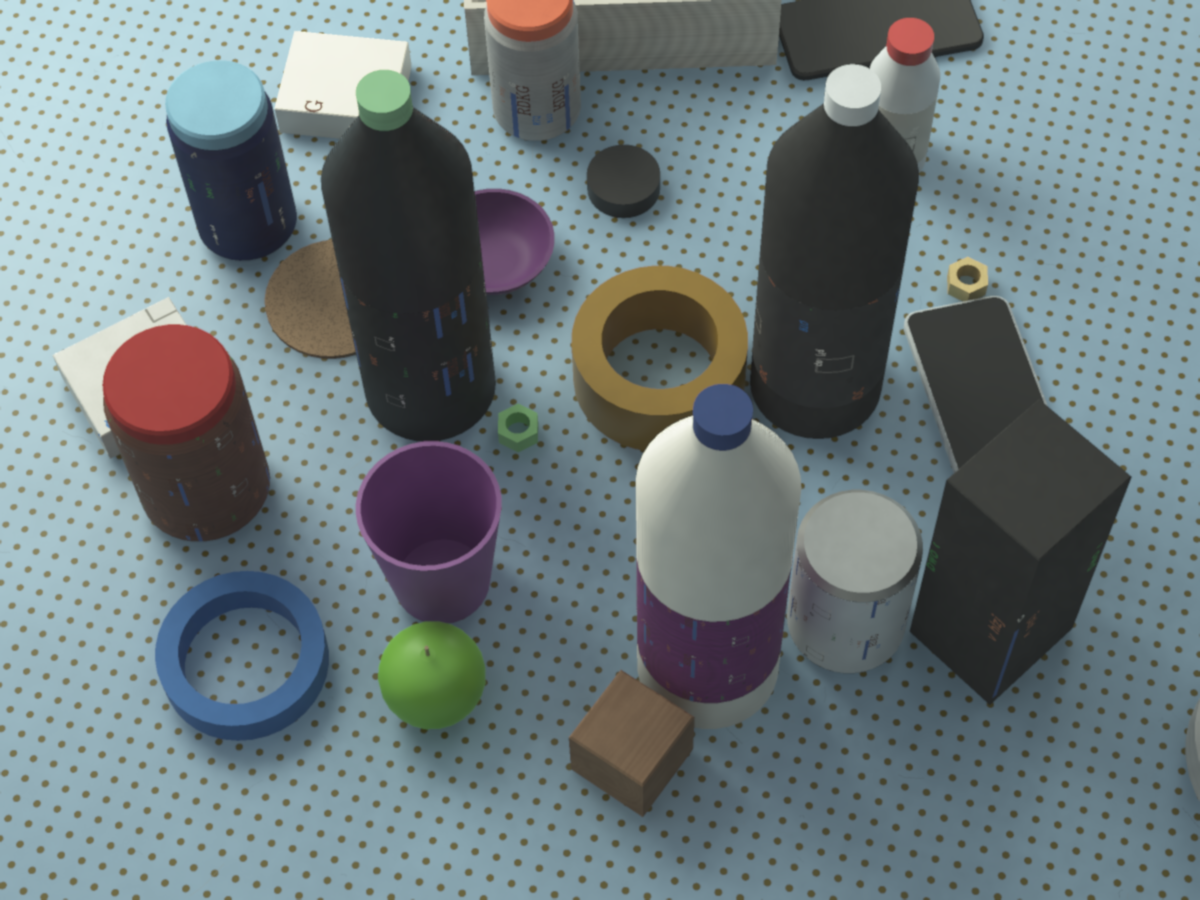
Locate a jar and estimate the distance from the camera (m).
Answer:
[231,160], 1.446 m

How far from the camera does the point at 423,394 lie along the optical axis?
142.4 cm

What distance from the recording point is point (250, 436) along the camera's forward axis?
1.39m

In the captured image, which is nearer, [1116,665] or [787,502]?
[787,502]

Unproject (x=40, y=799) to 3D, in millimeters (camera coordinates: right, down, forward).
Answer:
(-339, 212, 1359)

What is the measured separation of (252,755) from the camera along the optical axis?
1371mm

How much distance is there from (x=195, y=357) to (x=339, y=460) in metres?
0.16

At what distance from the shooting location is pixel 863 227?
126.9 centimetres

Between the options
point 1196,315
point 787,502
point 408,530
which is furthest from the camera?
point 1196,315

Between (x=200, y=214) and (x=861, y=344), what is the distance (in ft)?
1.50

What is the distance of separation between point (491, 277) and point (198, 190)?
0.674 ft

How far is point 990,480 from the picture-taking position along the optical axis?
1.23m

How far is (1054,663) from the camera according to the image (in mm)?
1391

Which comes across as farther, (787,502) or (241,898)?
(241,898)

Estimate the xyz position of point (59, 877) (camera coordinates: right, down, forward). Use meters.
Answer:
(-0.321, 0.254, 1.335)

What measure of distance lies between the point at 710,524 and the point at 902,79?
17.89 inches

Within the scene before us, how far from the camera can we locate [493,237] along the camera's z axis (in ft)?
5.09

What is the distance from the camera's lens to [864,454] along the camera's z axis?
57.74 inches

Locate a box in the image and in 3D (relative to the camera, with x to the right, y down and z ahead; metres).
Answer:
(1016, 549), at (0.226, 0.054, 1.218)
